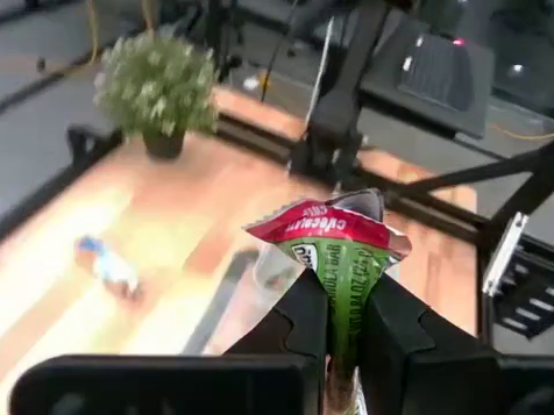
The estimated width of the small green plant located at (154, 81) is 7.3 inches.
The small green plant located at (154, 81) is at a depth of 22.2 inches.
